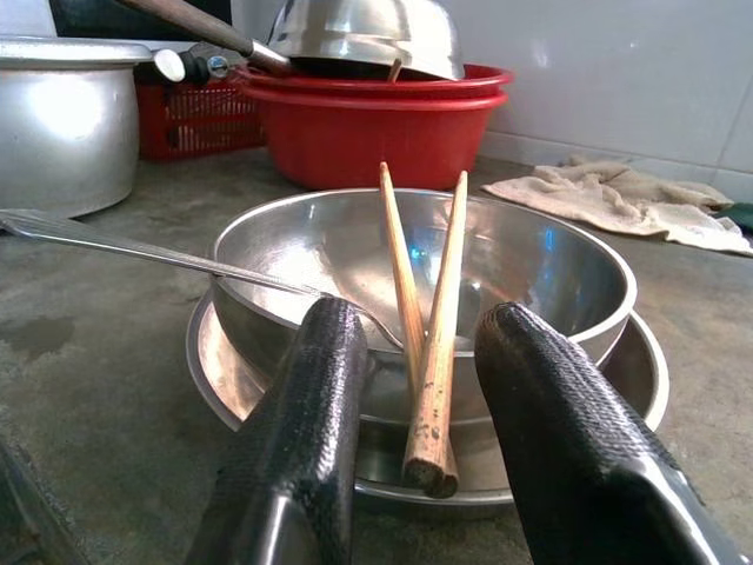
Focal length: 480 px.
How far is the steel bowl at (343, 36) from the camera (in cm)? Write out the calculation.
True size ≈ 17.1 cm
Endpoints: (271, 34), (457, 40)
Size in pixels = sqrt((457 - 271)^2 + (40 - 34)^2) = 186 px
Depth = focal length * true size / size in pixels = 480 * 17.1 / 186 = 44.1 cm
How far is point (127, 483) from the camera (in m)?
0.157
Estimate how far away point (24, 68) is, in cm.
28.5
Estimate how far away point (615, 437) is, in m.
0.060
